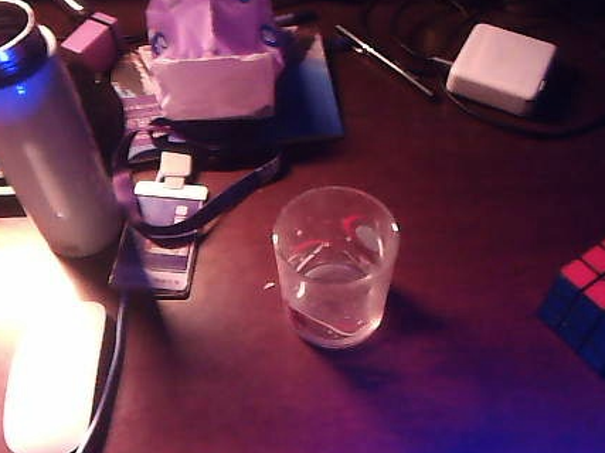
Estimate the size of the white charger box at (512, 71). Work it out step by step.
Physical span ≈ 7.9 cm
Edge pixels: (459, 53), (544, 82)
Span in pixels = √((544 − 459)² + (82 − 53)²) = 90 px
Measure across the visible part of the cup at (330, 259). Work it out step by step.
Physical span ≈ 11.3 cm
Edge pixels: (312, 341), (347, 187)
Span in pixels = √((347 − 312)² + (341 − 187)²) = 158 px
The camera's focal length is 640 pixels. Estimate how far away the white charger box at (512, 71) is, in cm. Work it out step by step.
Distance from the camera = focal length × physical span ÷ span in pixels = 640 × 7.9 ÷ 90 = 56.2 cm
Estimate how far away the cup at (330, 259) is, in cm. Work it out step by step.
Distance from the camera = focal length × physical span ÷ span in pixels = 640 × 11.3 ÷ 158 = 45.8 cm
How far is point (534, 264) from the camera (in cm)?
49.4
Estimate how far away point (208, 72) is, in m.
0.527
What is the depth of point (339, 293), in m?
0.404
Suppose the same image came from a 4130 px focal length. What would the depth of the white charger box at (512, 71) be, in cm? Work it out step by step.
Distance from the camera = focal length × physical span ÷ span in pixels = 4130 × 7.9 ÷ 90 = 362.5 cm
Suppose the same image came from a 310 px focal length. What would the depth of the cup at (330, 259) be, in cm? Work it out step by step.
Distance from the camera = focal length × physical span ÷ span in pixels = 310 × 11.3 ÷ 158 = 22.2 cm
